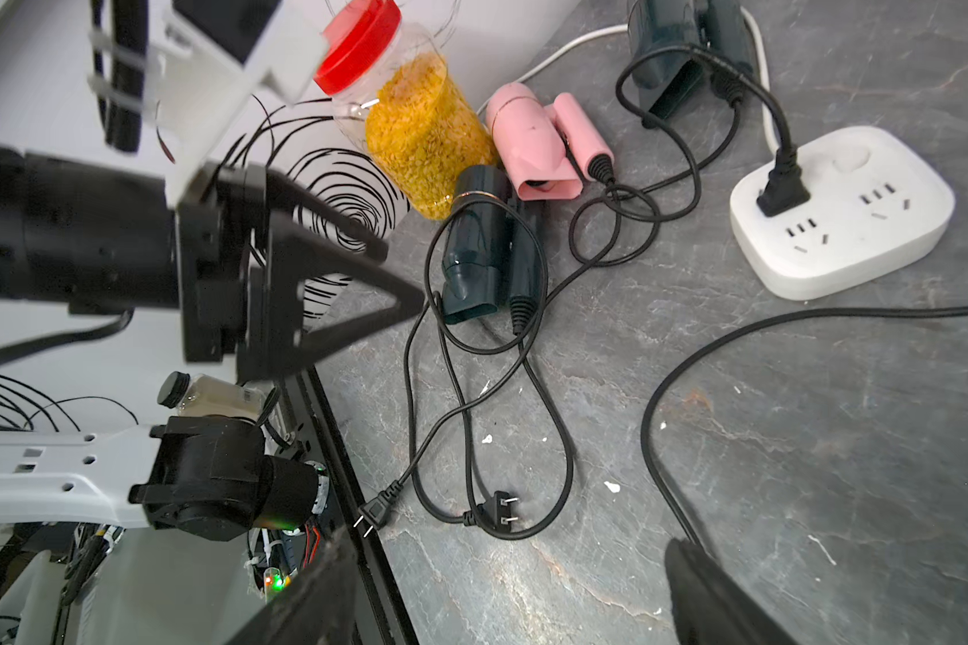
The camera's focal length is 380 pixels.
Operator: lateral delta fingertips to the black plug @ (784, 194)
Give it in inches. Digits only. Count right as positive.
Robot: +7
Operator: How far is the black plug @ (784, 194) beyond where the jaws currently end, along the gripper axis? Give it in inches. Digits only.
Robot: 8
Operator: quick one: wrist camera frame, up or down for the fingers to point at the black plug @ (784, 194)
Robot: up
